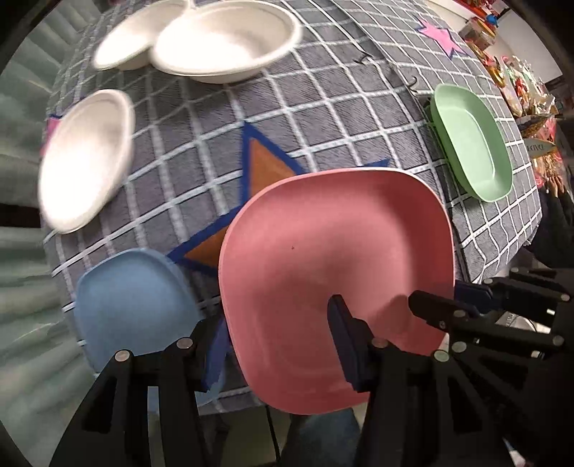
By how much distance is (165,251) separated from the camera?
0.143 metres

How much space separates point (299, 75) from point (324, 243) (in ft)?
0.471

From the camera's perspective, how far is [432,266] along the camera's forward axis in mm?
111

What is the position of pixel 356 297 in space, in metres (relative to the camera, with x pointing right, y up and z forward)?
(0.042, -0.031, 0.119)

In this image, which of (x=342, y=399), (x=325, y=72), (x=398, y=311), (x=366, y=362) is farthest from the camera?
(x=325, y=72)

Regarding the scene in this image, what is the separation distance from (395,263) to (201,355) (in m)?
0.114

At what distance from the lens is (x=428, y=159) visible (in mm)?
158

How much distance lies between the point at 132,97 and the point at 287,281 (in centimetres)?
21.4

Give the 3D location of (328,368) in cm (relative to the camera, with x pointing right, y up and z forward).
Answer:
(2.6, -7.3, 11.4)

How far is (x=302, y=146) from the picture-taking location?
14.8cm

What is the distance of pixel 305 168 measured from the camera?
150 millimetres

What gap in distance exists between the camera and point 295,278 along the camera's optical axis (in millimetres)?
117

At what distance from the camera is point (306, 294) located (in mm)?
117

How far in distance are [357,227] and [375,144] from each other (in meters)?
0.083

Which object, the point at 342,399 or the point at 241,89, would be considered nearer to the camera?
the point at 342,399

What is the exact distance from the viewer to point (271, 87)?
0.145 metres
